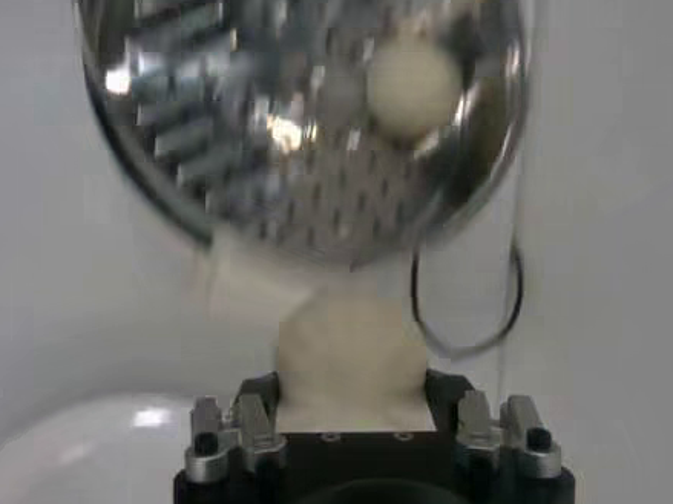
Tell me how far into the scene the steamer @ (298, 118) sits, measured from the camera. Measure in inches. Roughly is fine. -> about 15 in
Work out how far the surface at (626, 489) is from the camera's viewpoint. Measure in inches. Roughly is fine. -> about 17 in
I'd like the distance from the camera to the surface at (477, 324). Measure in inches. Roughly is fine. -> about 23 in
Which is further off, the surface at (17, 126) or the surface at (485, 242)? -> the surface at (485, 242)
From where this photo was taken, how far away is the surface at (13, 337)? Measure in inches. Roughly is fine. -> about 17 in
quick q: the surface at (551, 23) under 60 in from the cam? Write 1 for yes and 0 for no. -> 1
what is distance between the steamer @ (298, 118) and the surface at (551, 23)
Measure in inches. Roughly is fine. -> about 18 in
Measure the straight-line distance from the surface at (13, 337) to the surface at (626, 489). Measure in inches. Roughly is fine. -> about 21 in
